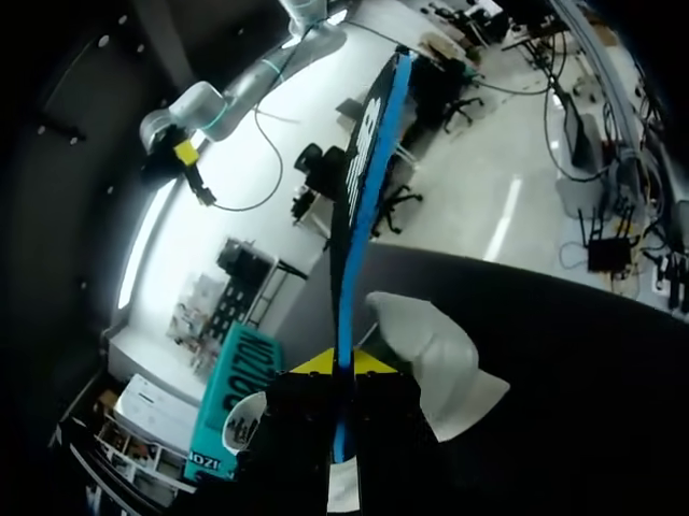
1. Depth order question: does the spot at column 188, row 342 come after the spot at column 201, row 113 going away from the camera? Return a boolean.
true
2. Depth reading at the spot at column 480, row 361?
15 cm
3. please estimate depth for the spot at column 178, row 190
236 cm
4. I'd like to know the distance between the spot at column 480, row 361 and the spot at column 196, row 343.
367 cm
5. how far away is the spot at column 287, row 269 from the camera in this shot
280 cm
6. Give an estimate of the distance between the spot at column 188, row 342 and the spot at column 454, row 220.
370 cm
